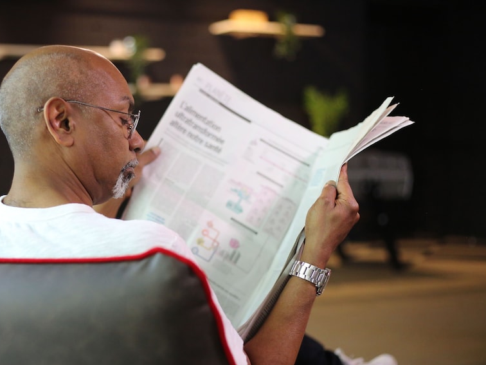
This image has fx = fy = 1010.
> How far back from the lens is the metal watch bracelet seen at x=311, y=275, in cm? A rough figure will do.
150 cm.
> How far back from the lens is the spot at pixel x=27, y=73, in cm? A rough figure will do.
156 cm.
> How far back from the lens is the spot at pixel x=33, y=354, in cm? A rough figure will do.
125 cm.
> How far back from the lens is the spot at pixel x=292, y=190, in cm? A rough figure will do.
178 cm.
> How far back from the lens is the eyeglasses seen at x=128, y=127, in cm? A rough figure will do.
162 cm.
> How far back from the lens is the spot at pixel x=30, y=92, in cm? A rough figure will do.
156 cm.
